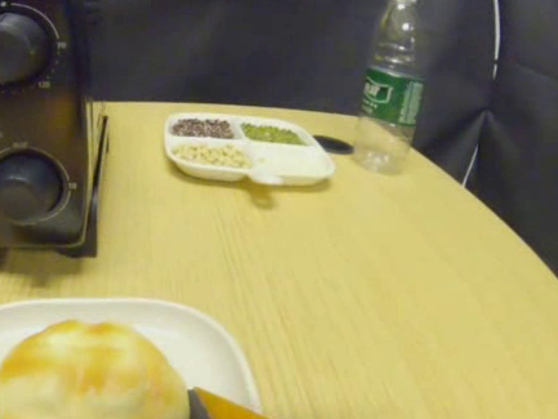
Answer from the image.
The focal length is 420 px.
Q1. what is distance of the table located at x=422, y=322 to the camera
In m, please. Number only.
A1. 0.24

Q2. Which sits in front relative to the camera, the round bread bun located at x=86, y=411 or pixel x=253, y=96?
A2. round bread bun located at x=86, y=411

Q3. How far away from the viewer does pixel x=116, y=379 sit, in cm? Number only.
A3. 10

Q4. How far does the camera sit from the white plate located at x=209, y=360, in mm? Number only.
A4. 182

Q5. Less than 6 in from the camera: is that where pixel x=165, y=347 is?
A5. no

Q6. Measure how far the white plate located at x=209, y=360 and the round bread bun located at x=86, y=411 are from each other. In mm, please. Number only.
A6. 91

